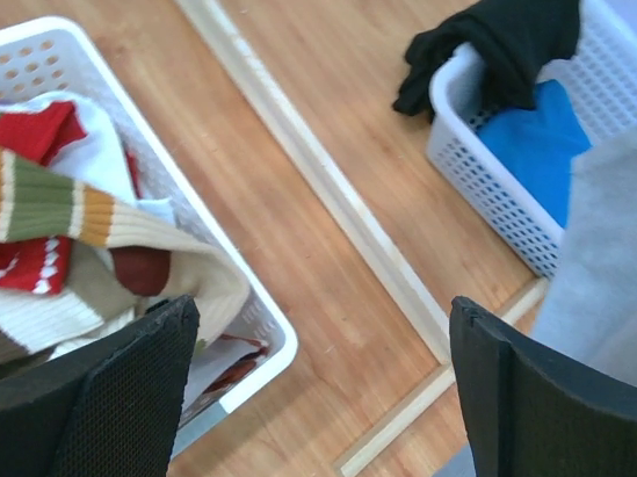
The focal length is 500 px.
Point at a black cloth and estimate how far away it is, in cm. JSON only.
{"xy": [521, 24], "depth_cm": 43.6}
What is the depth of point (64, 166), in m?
0.354
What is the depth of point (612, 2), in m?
0.530
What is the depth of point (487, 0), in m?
0.444
